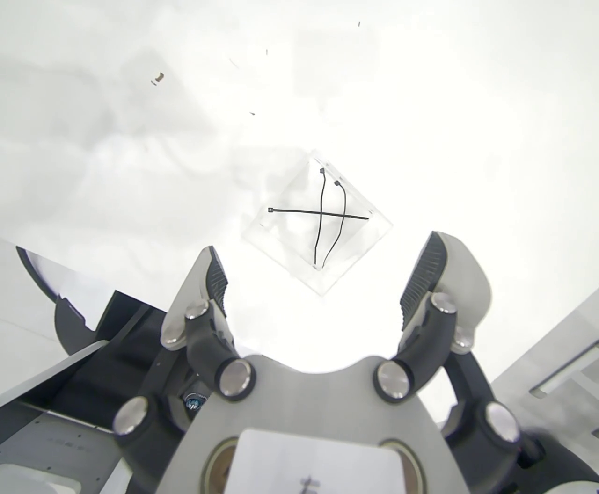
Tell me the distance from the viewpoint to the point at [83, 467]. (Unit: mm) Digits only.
386
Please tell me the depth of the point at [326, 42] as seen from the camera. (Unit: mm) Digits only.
171
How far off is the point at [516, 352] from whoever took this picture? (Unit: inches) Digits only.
11.1
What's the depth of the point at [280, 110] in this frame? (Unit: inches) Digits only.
7.2
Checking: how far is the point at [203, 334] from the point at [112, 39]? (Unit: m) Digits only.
0.241
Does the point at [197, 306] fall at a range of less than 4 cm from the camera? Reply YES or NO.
NO
